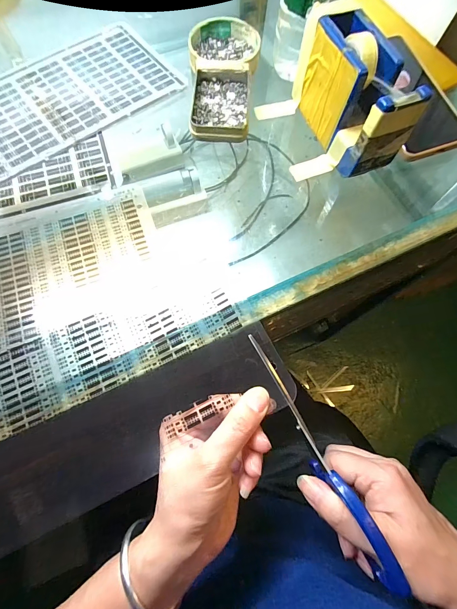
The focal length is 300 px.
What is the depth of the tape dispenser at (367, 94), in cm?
28.0
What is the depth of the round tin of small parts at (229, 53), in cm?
34.5
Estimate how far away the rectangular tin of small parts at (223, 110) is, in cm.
31.8
